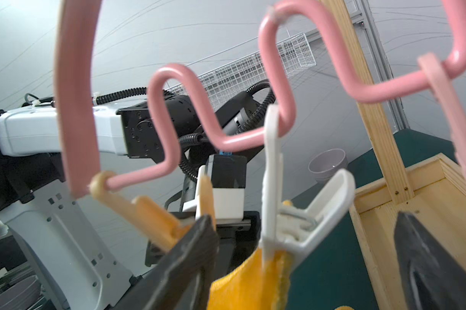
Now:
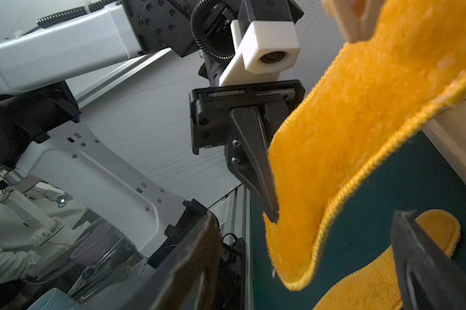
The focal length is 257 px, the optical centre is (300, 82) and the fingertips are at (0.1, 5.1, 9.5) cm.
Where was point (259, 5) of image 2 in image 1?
[219, 170]
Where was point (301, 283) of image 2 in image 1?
out of view
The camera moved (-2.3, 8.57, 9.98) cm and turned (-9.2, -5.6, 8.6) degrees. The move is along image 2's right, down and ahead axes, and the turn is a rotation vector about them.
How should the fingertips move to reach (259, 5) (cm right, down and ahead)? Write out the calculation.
In image 1: (219, 170)
Lens distortion: small, but non-square pixels can throw off triangulation
Depth ≈ 17.5 cm
Right of the camera ≈ -2.8 cm
Down from the camera ≈ -4.9 cm
From the fingertips = (right, down, depth) - fingertips = (-2.8, -4.9, 17.5) - (0.1, 5.1, 9.5) = (-2.9, -10.0, 8.0) cm
Between the fingers? no
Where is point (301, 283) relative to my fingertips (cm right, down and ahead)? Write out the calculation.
In image 1: out of view, so can't triangulate
Depth ≈ 13.1 cm
Right of the camera ≈ 0.0 cm
Down from the camera ≈ 9.6 cm
From the fingertips = (right, down, depth) - fingertips = (0.0, 9.6, 13.1) - (0.1, 5.1, 9.5) = (-0.1, 4.5, 3.6) cm
Between the fingers? no
